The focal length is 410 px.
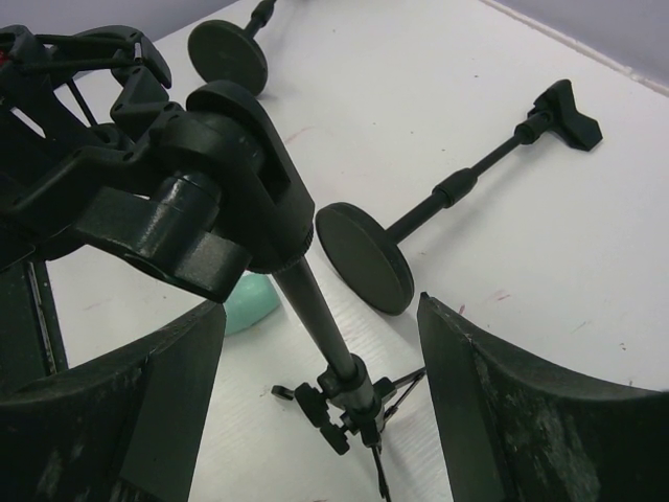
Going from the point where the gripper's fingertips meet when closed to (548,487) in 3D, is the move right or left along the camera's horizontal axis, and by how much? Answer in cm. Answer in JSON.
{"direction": "right", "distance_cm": 4.0}

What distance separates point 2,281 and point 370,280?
44.7 centimetres

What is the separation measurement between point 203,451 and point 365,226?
0.234 metres

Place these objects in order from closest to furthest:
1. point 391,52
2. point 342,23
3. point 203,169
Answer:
point 203,169
point 391,52
point 342,23

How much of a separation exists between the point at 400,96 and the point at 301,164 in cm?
16.2

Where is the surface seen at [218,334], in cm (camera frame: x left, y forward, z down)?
(4.1, 14.2, 2.8)

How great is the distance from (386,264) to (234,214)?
8.53 inches

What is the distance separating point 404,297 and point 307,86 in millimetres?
386

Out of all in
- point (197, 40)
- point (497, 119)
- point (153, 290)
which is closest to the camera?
point (153, 290)

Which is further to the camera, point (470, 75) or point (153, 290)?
point (470, 75)

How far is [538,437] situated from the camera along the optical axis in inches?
2.44

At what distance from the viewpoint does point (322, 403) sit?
0.205 metres

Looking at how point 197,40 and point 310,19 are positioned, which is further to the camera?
point 310,19

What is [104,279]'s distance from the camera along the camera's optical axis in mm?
459

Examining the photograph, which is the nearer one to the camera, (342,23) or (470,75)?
(470,75)

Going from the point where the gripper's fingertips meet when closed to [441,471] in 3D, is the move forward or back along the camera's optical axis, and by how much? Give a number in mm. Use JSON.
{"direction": "forward", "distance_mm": 159}

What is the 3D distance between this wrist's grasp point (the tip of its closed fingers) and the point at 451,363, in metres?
0.055

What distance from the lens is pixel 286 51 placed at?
2.067 feet

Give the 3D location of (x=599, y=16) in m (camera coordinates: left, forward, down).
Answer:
(-0.322, 0.499, -0.291)

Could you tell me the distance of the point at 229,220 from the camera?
0.097 meters

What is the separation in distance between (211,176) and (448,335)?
73mm

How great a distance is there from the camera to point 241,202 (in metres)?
0.093

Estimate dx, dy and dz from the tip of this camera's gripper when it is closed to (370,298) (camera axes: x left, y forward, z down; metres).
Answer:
(-0.036, 0.222, 0.021)

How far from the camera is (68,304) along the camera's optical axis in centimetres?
44.9

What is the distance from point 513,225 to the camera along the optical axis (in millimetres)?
407

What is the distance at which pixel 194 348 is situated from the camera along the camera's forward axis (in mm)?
118

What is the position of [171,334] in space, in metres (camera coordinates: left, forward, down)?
(0.043, 0.107, 0.021)
